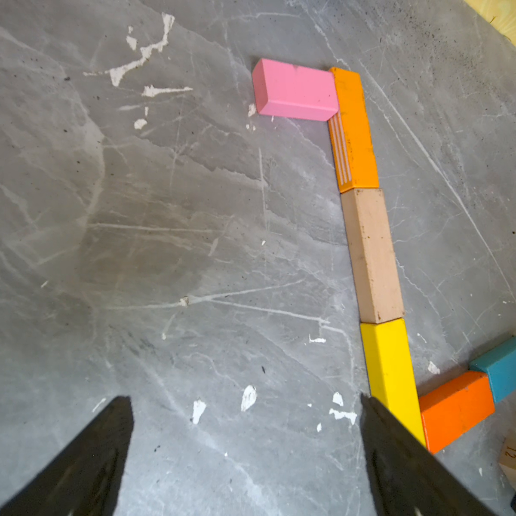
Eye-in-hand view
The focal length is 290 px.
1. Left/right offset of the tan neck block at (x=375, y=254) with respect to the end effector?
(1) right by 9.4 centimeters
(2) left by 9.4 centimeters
(1)
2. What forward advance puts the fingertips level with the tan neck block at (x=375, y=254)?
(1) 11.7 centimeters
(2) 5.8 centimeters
(1)
